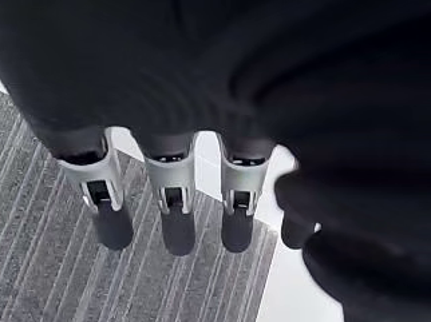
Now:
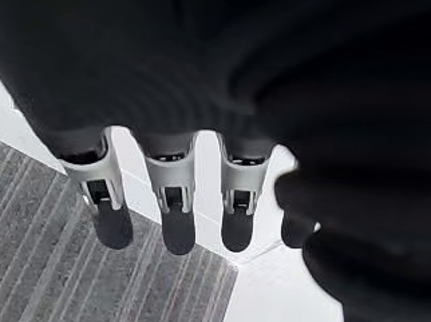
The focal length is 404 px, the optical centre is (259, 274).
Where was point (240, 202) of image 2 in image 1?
on the gripper
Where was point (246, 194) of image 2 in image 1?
on the gripper
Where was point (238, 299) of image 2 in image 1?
[279, 266]
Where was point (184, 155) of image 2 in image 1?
on the gripper
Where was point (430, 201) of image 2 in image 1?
on the gripper
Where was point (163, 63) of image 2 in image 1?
on the gripper
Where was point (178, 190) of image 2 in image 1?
on the gripper
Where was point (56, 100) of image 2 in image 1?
on the gripper
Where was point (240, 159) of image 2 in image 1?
on the gripper
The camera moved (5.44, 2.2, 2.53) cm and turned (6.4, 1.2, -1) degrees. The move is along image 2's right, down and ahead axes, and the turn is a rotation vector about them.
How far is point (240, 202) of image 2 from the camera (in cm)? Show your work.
In image 1: it moves with the camera, so can't triangulate
Estimated depth ≈ 17.0 cm
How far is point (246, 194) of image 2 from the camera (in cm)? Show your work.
In image 1: it moves with the camera, so can't triangulate
Estimated depth ≈ 16.5 cm
